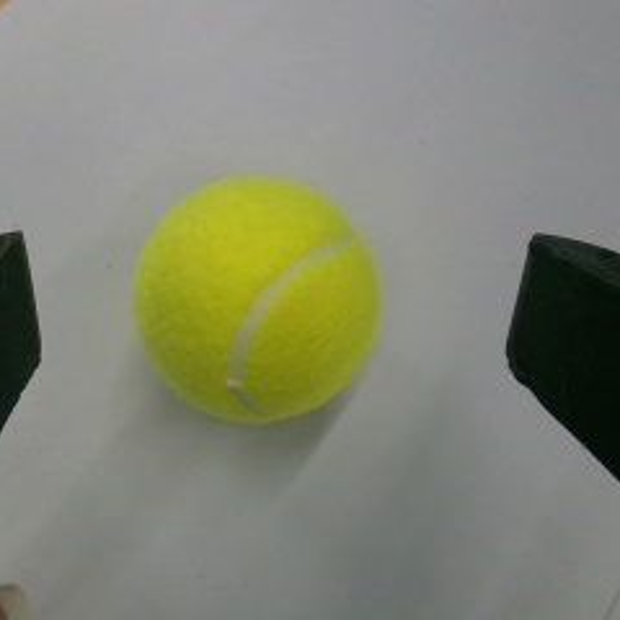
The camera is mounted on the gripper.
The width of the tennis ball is 6.0 centimetres.
